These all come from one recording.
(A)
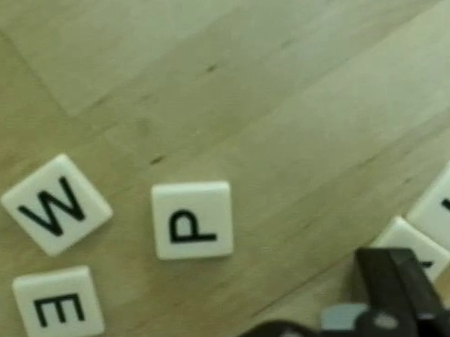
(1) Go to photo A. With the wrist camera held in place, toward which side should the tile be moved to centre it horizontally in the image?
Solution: right
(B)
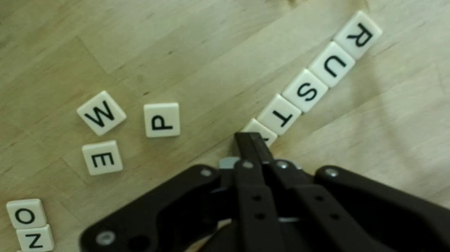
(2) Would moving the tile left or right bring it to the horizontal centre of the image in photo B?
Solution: right
